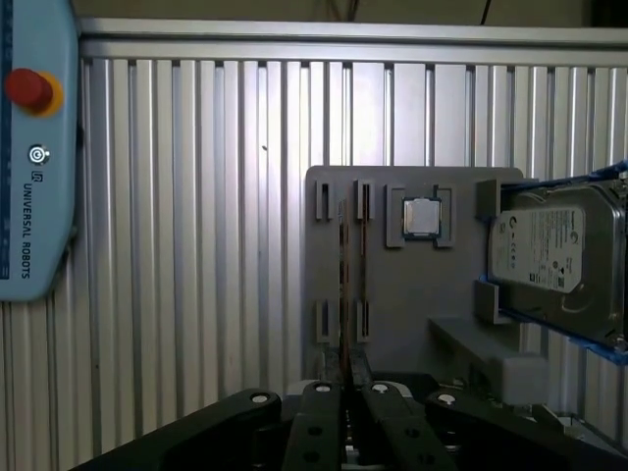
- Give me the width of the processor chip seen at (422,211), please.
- approx. 33 mm
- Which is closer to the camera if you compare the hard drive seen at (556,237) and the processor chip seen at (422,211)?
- the hard drive
